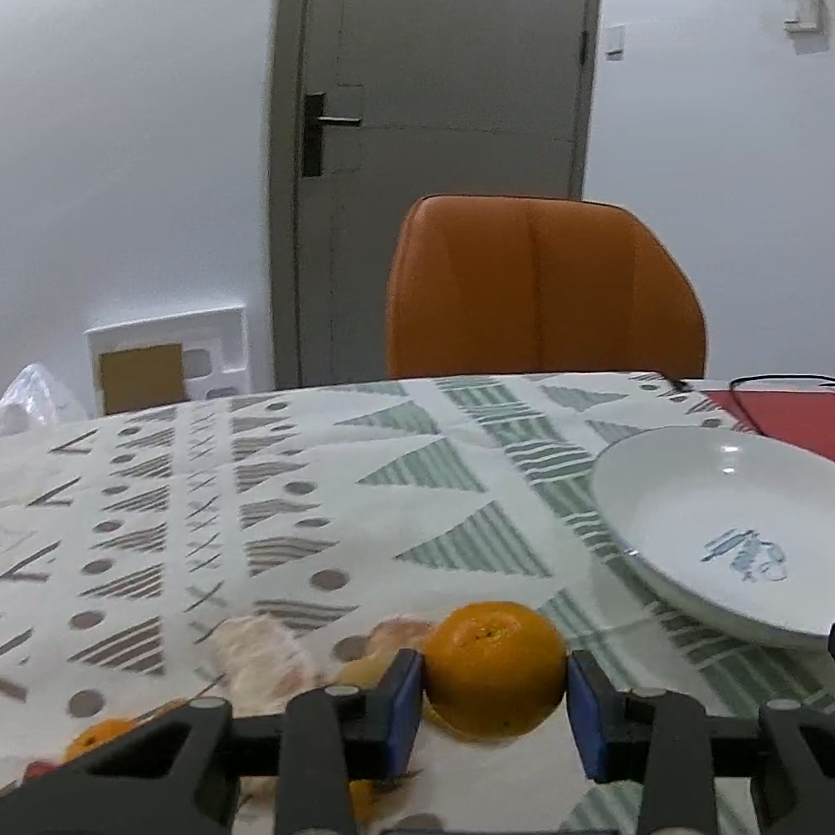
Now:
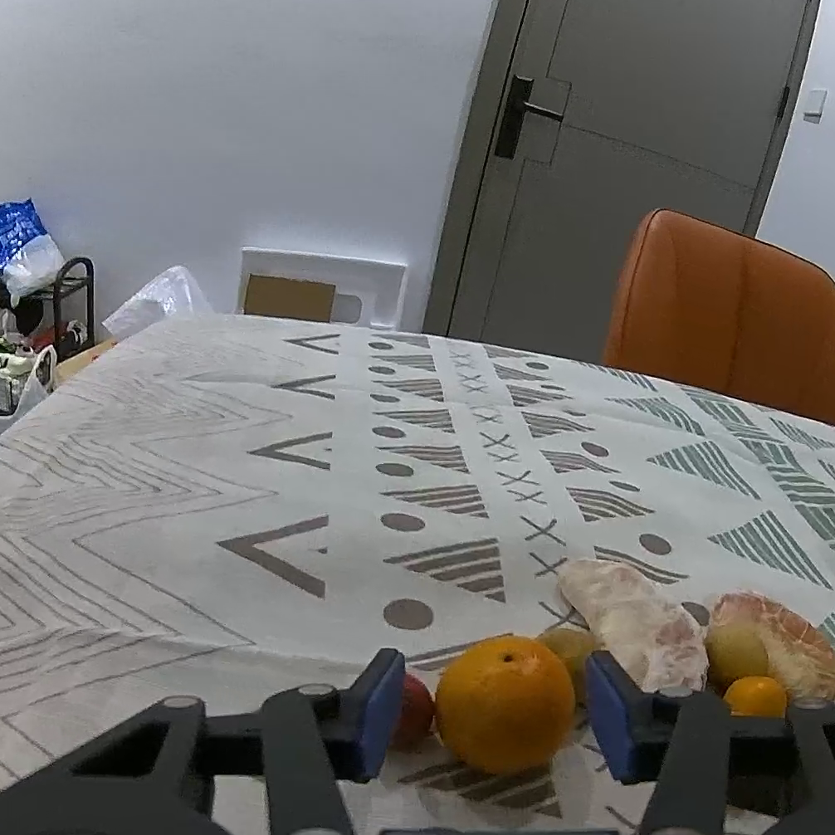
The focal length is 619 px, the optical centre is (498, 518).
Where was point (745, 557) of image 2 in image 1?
[439, 567]
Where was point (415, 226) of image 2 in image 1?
[242, 264]
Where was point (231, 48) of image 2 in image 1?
[34, 140]
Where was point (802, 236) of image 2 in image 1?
[626, 175]
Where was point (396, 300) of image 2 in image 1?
[241, 341]
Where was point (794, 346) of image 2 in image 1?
[603, 294]
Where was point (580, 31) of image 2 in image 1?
[362, 31]
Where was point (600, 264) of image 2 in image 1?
hidden
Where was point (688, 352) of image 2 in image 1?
[483, 332]
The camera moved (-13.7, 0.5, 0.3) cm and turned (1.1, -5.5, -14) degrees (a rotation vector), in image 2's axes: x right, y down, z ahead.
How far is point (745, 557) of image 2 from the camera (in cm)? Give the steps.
In image 1: (439, 567)
Lens distortion: too large to triangulate
Estimated depth: about 31.1 cm
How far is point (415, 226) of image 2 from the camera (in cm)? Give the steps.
In image 1: (242, 264)
Lens distortion: too large to triangulate
Estimated depth: about 148.3 cm
